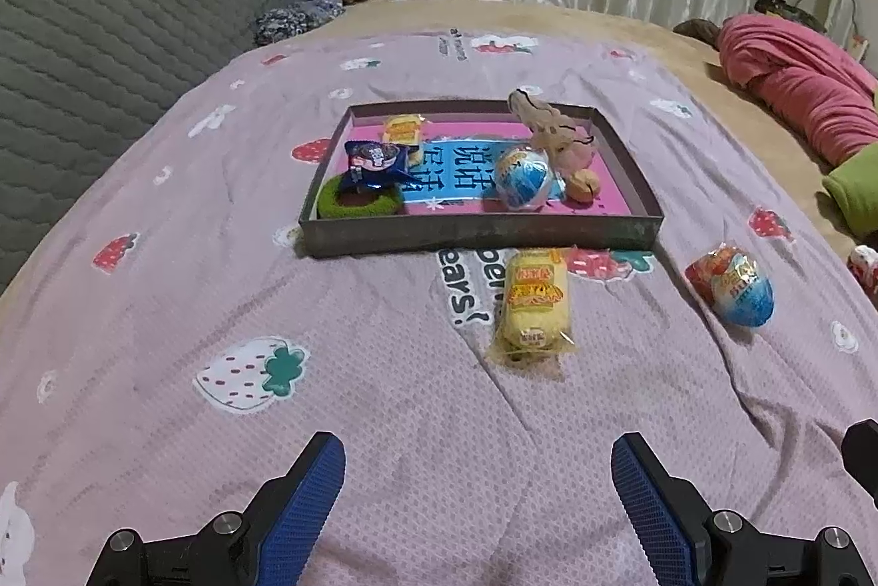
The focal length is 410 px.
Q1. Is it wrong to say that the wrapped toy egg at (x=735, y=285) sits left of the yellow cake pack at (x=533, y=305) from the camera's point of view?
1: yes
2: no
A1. 1: yes

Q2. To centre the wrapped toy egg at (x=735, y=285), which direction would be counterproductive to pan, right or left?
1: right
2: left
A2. 2: left

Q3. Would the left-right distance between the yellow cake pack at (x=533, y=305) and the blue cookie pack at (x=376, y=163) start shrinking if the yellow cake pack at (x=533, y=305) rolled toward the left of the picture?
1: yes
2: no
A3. 1: yes

